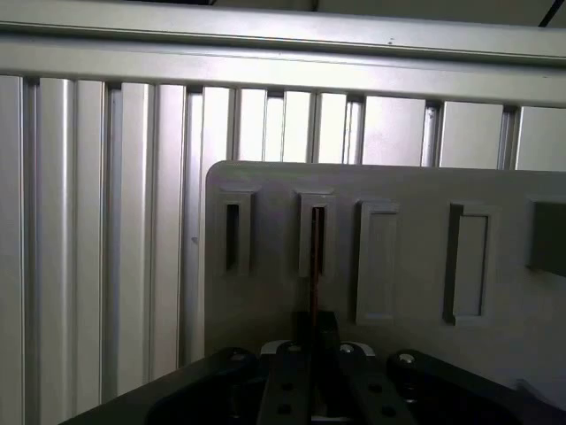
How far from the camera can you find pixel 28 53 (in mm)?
166

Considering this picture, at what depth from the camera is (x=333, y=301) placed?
0.554ft

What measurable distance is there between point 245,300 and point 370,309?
2.35 inches

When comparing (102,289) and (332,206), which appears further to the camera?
(102,289)

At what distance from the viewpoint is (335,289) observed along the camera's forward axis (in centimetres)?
16.8

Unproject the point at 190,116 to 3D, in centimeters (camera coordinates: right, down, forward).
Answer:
(-4.6, -4.9, 17.1)

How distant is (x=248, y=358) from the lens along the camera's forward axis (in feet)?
0.354

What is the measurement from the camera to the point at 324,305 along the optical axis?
0.169 meters

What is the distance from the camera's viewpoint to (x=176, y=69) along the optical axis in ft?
0.550

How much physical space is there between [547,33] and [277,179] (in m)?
0.151

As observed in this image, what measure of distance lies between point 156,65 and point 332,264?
4.94 inches

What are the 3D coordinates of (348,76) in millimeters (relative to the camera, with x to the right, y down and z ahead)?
(31, -68, 170)

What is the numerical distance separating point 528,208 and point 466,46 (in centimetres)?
8.5

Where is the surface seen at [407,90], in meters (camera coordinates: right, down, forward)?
(0.061, -0.061, 0.170)

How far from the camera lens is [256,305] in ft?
0.554

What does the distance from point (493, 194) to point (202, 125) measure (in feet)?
0.475

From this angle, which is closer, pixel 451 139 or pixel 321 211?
pixel 321 211

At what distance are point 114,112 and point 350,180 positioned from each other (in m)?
0.120

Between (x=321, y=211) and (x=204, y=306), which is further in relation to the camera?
(x=204, y=306)

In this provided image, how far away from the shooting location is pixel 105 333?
0.179 metres

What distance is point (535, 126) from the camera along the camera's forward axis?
0.173m
